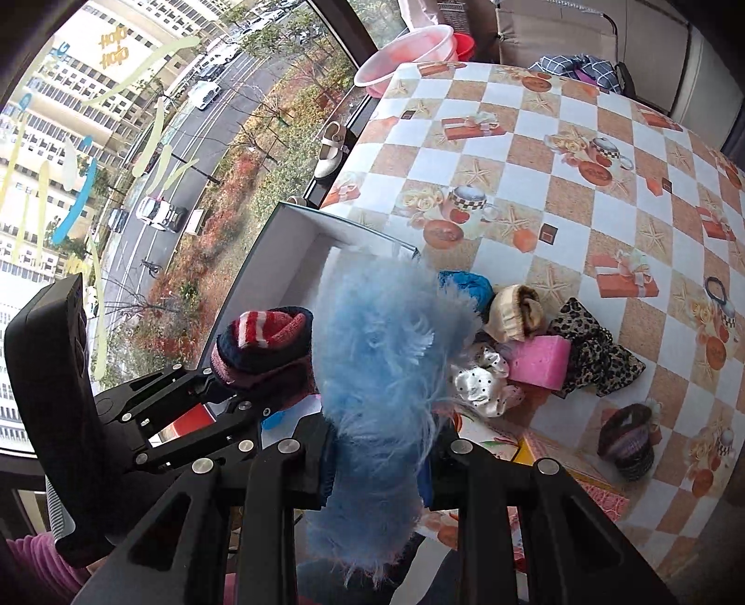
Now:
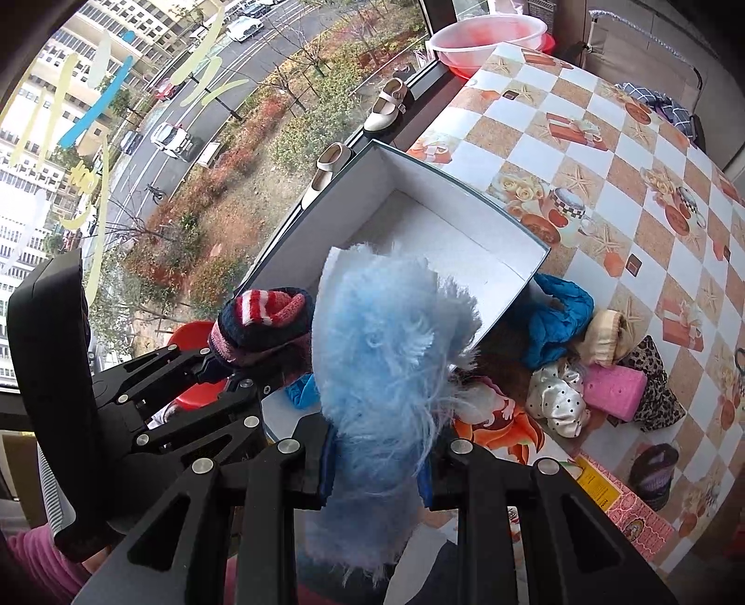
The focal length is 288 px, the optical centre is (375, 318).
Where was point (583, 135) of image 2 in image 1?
[479, 128]
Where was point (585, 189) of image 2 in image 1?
[484, 179]
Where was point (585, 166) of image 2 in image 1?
[482, 157]
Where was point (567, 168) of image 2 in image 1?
[465, 165]
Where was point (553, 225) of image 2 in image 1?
[455, 223]
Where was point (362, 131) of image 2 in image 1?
[314, 179]
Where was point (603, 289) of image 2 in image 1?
[516, 267]
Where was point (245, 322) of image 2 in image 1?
moved
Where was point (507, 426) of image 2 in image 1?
hidden
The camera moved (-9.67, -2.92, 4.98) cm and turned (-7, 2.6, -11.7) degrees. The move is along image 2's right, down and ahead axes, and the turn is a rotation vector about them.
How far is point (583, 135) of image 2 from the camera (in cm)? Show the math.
Match in image 1: (479, 128)
Lens distortion: too large to triangulate
Estimated depth ≈ 26.7 cm
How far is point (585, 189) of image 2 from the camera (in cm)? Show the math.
Match in image 1: (484, 179)
Lens distortion: too large to triangulate
Estimated depth ≈ 26.5 cm
